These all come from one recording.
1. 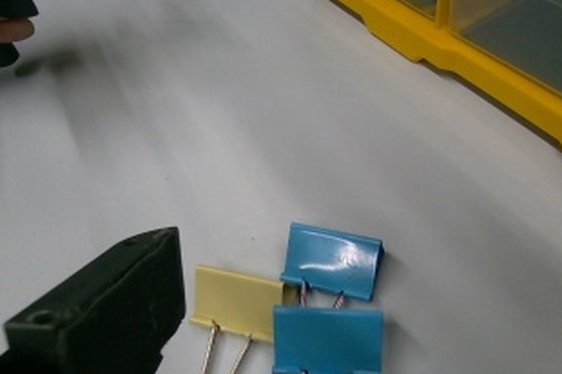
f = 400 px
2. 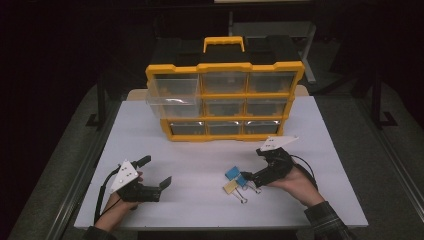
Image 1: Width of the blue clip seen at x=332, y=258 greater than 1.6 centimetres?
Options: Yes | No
Yes
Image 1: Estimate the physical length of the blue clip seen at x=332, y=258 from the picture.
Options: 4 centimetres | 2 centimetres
4 centimetres
